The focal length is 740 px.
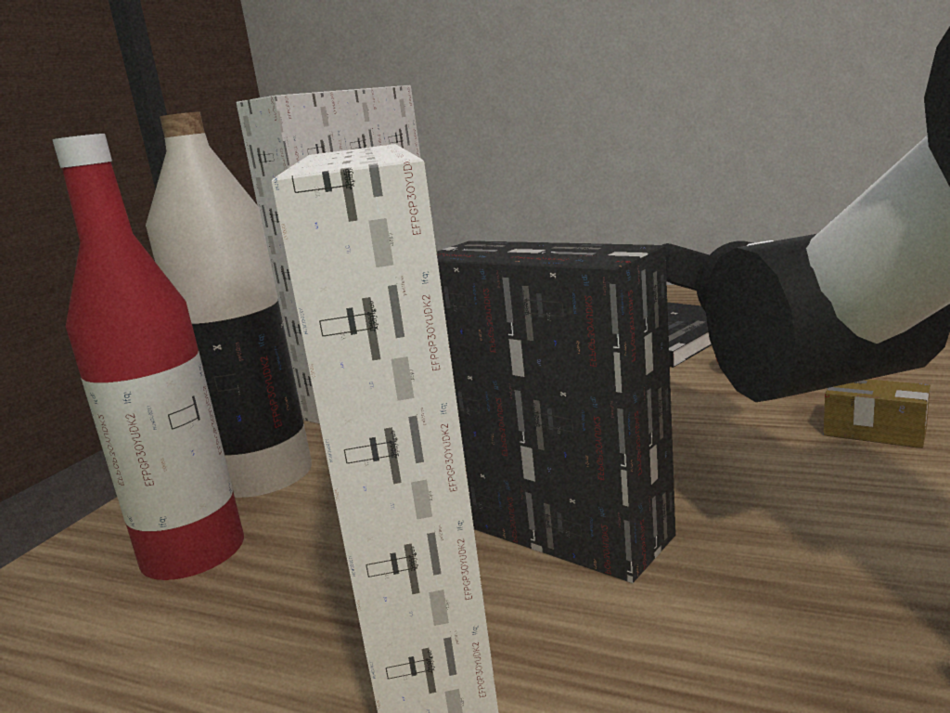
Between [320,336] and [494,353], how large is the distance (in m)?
0.205

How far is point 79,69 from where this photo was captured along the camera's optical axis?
2.804 m

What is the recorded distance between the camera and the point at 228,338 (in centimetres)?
58.8

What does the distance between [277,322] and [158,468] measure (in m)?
0.168

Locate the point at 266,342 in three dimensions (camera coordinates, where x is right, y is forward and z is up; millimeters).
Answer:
(-171, 607, 12)

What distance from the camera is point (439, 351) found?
0.938 ft

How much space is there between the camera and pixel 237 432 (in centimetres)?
61.1

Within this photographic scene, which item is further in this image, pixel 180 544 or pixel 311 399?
pixel 311 399

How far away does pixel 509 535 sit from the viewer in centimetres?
51.6

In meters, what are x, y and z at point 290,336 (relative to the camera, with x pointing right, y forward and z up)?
(-0.186, 0.747, 0.020)

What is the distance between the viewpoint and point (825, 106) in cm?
264.0

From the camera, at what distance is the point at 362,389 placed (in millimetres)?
286

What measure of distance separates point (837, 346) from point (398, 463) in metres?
0.234

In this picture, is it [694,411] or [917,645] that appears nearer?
[917,645]

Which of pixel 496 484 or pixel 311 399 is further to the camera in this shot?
pixel 311 399

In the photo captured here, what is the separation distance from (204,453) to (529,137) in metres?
2.841

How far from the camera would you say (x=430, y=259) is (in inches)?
10.81
